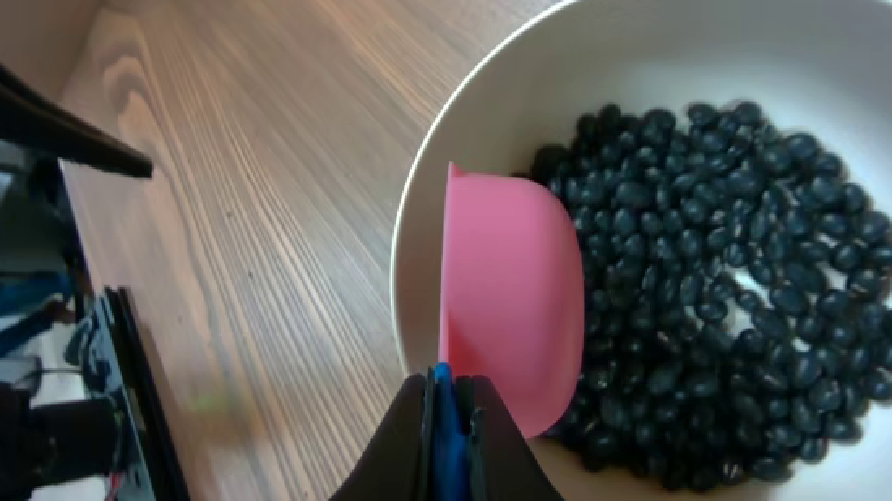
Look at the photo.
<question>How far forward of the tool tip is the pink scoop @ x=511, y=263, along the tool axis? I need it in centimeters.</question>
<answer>approximately 3.5 cm</answer>
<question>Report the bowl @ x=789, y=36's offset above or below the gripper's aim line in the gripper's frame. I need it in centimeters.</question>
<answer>up by 5.4 cm</answer>
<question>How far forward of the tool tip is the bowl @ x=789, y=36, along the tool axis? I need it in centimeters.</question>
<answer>approximately 8.3 cm</answer>
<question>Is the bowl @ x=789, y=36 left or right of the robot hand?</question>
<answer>right</answer>
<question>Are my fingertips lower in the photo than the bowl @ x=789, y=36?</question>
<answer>yes</answer>
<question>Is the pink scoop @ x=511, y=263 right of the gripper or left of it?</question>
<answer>right</answer>
